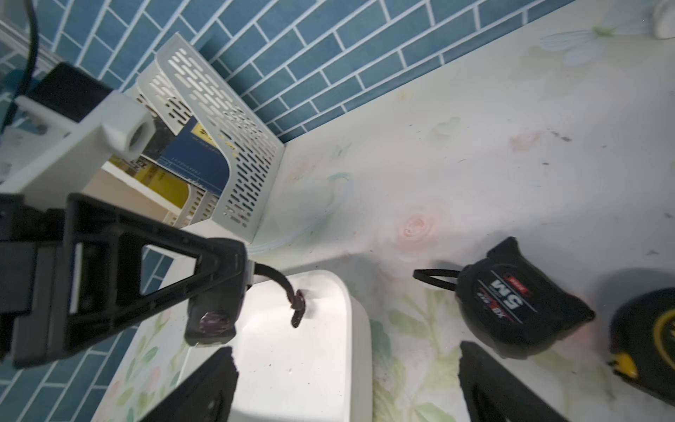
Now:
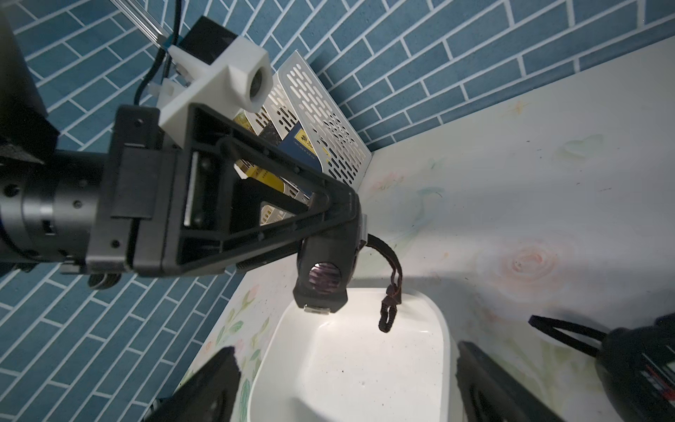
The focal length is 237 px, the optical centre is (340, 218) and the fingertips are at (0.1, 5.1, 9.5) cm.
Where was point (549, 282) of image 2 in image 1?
[428, 241]
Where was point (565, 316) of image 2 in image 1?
[438, 265]
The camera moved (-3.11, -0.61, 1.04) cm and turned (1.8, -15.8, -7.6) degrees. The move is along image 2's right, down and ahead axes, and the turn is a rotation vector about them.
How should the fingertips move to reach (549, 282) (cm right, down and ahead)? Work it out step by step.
Match in image 1: (428, 241)
Lens distortion: small
Corrected for the turn = (428, 241) rotated by (-1.8, 15.8, 7.6) degrees = (508, 271)
Disparity in x = 508 - 549 = -41 px
Pixels from centre = 508 - 340 = 168 px
Depth = (focal length * move right - pixels from centre * move ahead) / disparity = (237 * (-3.11) - 168 * 1.04) / (-41) = (-737.07 - 174.72) / (-41) = -911.79 / (-41) = 22.2 cm
Right of the camera ≈ 19.5 cm
Down from the camera ≈ 5.5 cm
Offset = (right, down, depth) - fingertips = (19.5, 5.5, 22.2) - (0.1, 5.1, 9.5) = (19.4, 0.4, 12.7) cm
Between the fingers? no
